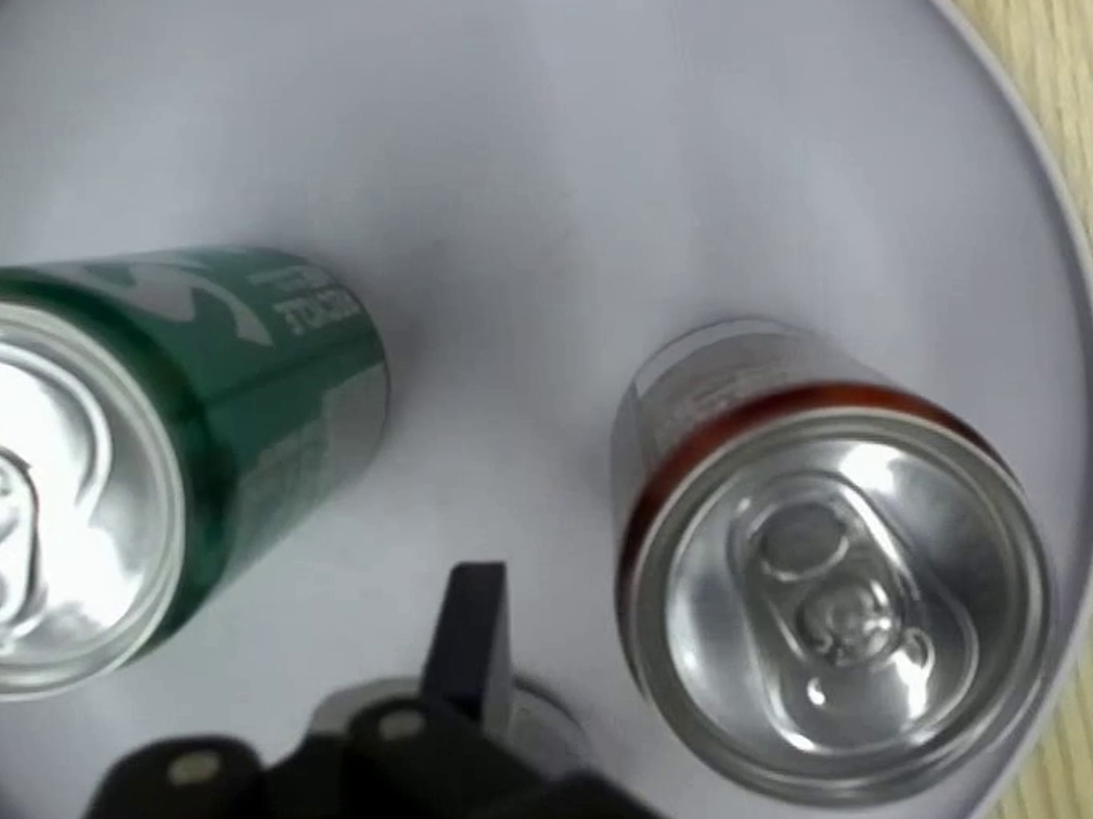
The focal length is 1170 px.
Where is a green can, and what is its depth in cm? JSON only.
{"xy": [71, 425], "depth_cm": 14.5}
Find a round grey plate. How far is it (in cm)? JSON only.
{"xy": [615, 124], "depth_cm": 23.6}
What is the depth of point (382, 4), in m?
0.23
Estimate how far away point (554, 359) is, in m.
0.25
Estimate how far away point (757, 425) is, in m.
0.15
